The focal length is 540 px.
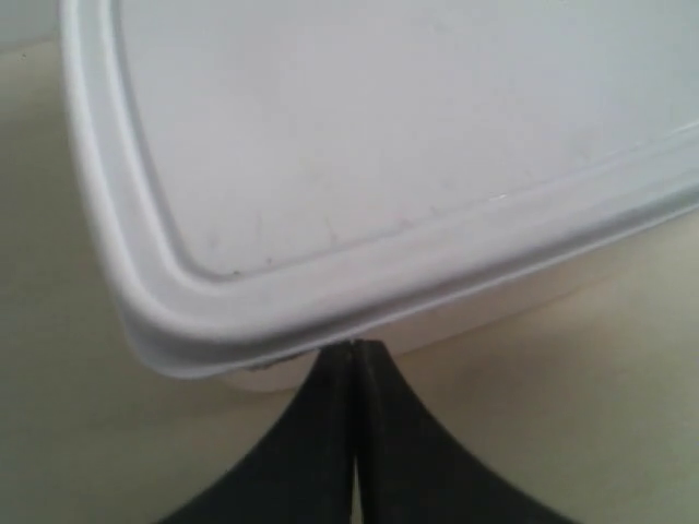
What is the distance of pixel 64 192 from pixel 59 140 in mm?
23

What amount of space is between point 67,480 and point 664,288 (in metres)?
0.181

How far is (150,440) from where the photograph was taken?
5.82 inches

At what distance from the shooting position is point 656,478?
0.144m

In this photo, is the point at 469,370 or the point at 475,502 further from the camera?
the point at 469,370

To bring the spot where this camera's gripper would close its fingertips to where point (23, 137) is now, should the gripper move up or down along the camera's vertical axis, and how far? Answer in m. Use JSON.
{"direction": "up", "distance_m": 0.068}

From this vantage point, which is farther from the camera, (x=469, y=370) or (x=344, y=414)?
(x=469, y=370)

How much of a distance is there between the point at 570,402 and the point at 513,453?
0.023 m

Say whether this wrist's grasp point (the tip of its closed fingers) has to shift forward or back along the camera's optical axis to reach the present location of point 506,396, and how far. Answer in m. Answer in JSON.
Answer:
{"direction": "forward", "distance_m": 0.034}

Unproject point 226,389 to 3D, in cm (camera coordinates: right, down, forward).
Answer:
(-3.5, 4.3, 15.4)

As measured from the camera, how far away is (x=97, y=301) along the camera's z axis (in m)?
0.167

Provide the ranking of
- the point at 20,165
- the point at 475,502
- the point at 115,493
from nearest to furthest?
the point at 475,502
the point at 115,493
the point at 20,165

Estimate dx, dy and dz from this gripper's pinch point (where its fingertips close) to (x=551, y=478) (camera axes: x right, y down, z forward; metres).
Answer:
(0.052, 0.032, 0.024)

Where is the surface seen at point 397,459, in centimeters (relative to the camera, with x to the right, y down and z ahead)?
(0.7, 3.0, 7.2)

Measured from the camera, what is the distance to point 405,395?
9.1cm

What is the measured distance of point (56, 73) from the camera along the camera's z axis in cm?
21.0

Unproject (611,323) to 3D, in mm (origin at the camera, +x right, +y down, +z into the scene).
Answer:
(80, 26, 164)

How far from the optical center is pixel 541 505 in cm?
6.1

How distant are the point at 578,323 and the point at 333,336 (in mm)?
91

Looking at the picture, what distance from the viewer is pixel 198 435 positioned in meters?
0.149

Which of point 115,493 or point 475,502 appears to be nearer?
point 475,502

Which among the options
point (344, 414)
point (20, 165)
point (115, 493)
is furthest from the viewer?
point (20, 165)

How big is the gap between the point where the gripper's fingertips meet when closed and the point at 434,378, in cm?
4.4

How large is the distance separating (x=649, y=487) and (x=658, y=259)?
70 millimetres

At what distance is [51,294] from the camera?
0.168 metres

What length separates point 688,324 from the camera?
0.164m
